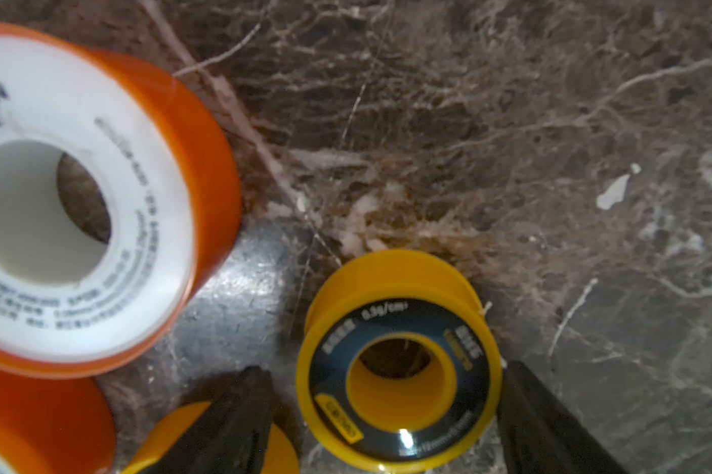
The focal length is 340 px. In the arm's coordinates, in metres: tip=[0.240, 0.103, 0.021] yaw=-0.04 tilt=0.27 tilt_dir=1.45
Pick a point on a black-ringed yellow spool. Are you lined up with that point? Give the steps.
Black-ringed yellow spool: at (396, 426)
Going straight down, the gripper lands at: (384, 352)
Error right in the picture ≈ 0.003 m
Error up in the picture ≈ -0.011 m
Picture right, in the arm's axes = (cos(yaw), sin(yaw)) = (cos(-0.04), sin(-0.04)) = (0.999, -0.040)
Picture up, in the arm's axes = (-sin(yaw), cos(yaw)) = (0.040, 0.999)
Move = error right × picture right + error up × picture up = 0.003 × (0.999, -0.040) + (-0.011) × (0.040, 0.999) = (0.003, -0.011) m
Target = tip + move = (0.240, 0.103) + (0.003, -0.011) = (0.243, 0.092) m
Length of the move = √(0.003² + (-0.011)²) = 0.011 m
Lined up (within 0.02 m)? 0.011 < 0.02, so yes
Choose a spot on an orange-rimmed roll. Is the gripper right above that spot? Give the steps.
Orange-rimmed roll: at (45, 302)
Going straight down, the gripper lands at: (384, 352)
Error right in the picture ≈ -0.078 m
Error up in the picture ≈ 0.028 m
Picture right, in the arm's axes = (cos(yaw), sin(yaw)) = (cos(-0.04), sin(-0.04)) = (0.999, -0.040)
Picture up, in the arm's axes = (-sin(yaw), cos(yaw)) = (0.040, 0.999)
Move = error right × picture right + error up × picture up = -0.078 × (0.999, -0.040) + 0.028 × (0.040, 0.999) = (-0.077, 0.031) m
Target = tip + move = (0.240, 0.103) + (-0.077, 0.031) = (0.163, 0.134) m
Length of the move = √((-0.077)² + 0.031²) = 0.083 m
Lined up (within 0.02 m)? 0.083 ≥ 0.02, so no
